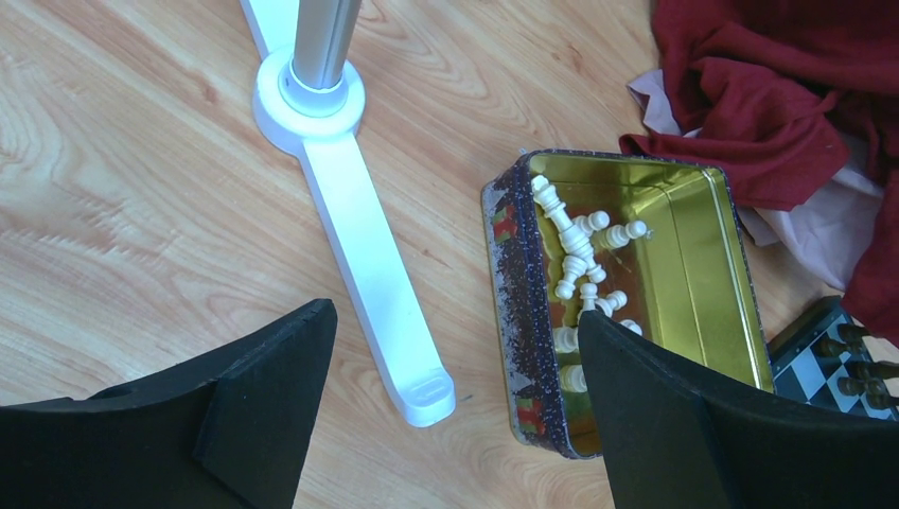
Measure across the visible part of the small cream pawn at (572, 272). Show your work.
True size ≈ 2.8 cm
Edges: (565, 299), (577, 258)
Size in pixels = √((577 − 565)² + (299 − 258)²) = 43 px
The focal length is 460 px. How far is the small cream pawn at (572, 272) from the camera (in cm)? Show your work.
Depth = focal length × true size / size in pixels = 460 × 2.8 / 43 = 30.0 cm
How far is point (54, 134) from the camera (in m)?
0.216
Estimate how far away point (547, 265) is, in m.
0.307
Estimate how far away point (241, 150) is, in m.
0.249
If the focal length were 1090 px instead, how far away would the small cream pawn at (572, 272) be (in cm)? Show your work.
Depth = focal length × true size / size in pixels = 1090 × 2.8 / 43 = 71.0 cm
